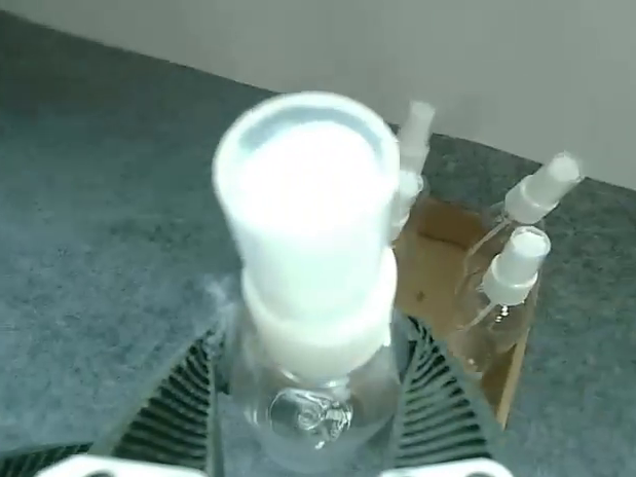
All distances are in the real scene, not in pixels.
straight-line distance the spot at pixel 226,78 to the spot at pixel 453,94 = 24 cm
the spot at pixel 106,154 depth (from camera) = 45 cm
true distance the spot at pixel 137,462 to the spot at pixel 131,285 = 31 cm
depth margin the spot at pixel 226,78 over the spot at pixel 156,447 = 42 cm
Euclidean the spot at pixel 227,49–the spot at pixel 106,154 = 16 cm
the spot at pixel 131,285 depth estimate = 37 cm
depth of the spot at pixel 227,49 = 48 cm
